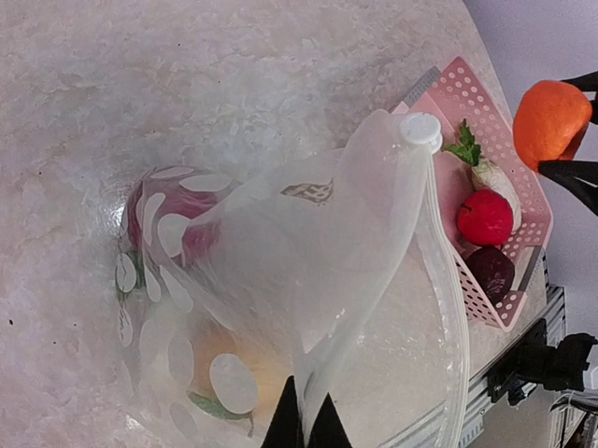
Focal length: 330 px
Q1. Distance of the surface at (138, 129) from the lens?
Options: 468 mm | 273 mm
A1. 273 mm

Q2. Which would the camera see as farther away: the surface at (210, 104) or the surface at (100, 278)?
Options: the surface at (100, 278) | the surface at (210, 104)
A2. the surface at (210, 104)

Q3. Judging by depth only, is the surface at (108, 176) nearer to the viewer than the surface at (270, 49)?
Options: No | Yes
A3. Yes

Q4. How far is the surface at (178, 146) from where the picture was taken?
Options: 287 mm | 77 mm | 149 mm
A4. 287 mm

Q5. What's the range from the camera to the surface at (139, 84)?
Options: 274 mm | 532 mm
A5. 274 mm

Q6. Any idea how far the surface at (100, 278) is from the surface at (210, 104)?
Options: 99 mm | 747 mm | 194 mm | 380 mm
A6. 194 mm

